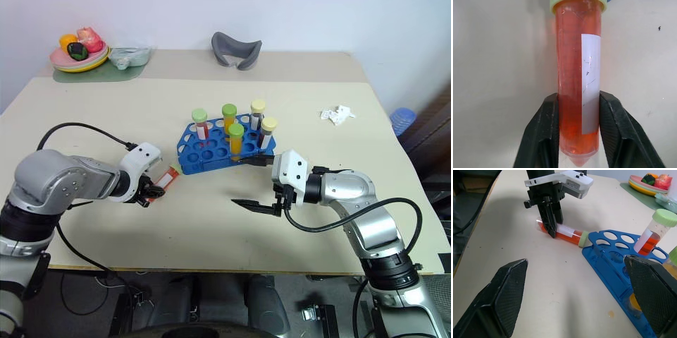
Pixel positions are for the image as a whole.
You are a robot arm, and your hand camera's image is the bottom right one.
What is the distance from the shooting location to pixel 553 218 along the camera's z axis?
0.266 metres

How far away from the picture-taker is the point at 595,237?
0.804 ft

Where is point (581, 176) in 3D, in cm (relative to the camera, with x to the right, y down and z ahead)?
(3.0, -12.3, 22.1)

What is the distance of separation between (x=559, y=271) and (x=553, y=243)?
0.068 metres

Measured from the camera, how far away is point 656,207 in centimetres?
54.9

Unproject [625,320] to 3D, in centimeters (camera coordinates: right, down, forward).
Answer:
(8.7, 9.5, 19.3)

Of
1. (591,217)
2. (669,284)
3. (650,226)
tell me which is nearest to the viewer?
(669,284)

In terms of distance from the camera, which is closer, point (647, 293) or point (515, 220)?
point (647, 293)

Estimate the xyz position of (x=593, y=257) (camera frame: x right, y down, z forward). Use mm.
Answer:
(54, 8, 245)

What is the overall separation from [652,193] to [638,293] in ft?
2.377

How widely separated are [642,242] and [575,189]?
139 mm

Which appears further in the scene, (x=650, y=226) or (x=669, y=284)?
(x=650, y=226)

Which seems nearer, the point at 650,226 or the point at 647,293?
the point at 647,293

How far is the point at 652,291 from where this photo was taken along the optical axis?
69 mm

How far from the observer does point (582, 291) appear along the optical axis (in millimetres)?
215

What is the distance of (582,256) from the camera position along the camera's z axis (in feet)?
0.878

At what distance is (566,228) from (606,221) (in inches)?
6.19

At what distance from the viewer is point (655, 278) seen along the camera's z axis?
2.64 inches

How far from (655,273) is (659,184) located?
0.775 metres

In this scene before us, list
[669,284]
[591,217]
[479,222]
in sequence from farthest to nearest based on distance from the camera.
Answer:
[591,217], [479,222], [669,284]

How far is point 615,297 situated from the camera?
8.30 inches

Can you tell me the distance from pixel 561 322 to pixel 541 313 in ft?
0.090

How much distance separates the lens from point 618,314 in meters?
0.197
